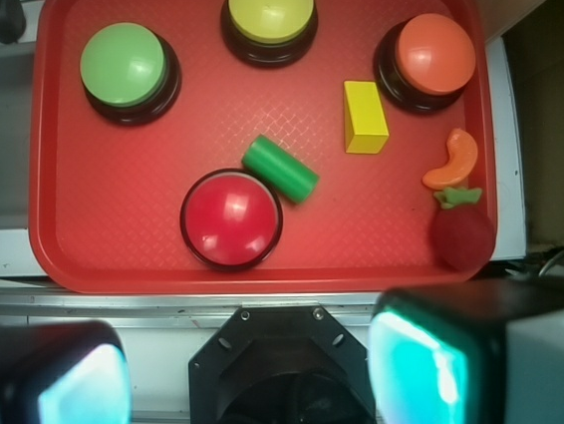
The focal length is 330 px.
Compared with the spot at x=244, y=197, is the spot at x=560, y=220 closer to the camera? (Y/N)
N
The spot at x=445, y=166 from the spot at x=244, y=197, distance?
0.180 m
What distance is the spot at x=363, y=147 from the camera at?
0.285 m
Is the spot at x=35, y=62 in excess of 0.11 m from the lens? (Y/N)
Y
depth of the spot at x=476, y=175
0.298 m
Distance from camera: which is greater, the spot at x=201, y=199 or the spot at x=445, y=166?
the spot at x=445, y=166
